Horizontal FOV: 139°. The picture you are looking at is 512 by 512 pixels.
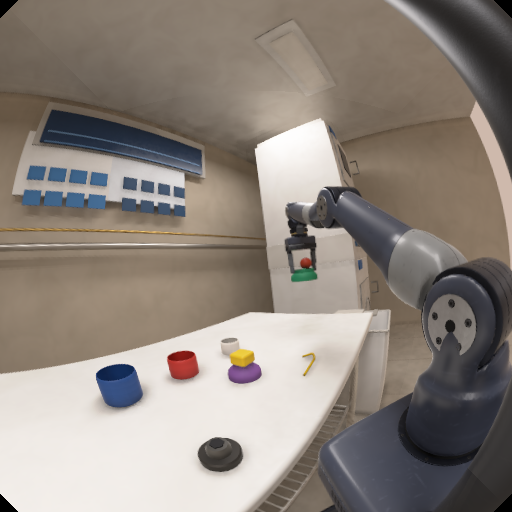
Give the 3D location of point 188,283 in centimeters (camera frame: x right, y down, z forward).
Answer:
(-76.2, 31.0, 228.0)

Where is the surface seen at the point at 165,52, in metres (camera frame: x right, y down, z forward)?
(-0.778, -1.750, 1.079)

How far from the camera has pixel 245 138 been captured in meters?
2.765

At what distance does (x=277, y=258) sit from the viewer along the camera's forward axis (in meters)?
2.125

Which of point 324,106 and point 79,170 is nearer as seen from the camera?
point 79,170

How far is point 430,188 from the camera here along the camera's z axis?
2182 mm

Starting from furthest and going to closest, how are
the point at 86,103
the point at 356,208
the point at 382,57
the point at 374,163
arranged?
the point at 374,163, the point at 86,103, the point at 382,57, the point at 356,208

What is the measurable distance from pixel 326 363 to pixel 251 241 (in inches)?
111.20

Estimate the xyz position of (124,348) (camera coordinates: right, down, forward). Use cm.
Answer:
(-121.9, 85.8, 155.7)

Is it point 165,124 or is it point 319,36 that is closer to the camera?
point 319,36

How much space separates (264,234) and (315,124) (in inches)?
83.49

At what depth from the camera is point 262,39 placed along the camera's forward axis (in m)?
1.099

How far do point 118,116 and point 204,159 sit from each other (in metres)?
1.277

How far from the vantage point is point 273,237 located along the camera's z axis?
215.9cm

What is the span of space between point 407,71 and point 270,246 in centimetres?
262.0

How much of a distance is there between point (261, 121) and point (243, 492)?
3.068 meters

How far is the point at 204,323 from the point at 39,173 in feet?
7.708

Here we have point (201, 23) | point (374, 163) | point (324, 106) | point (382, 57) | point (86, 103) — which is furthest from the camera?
point (374, 163)

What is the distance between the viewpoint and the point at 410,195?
93.96 inches

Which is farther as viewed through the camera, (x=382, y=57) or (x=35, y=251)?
(x=382, y=57)

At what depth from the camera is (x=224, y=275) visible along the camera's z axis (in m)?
2.752

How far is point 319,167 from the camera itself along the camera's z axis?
1824 mm

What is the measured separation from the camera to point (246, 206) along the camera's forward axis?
10.894 feet
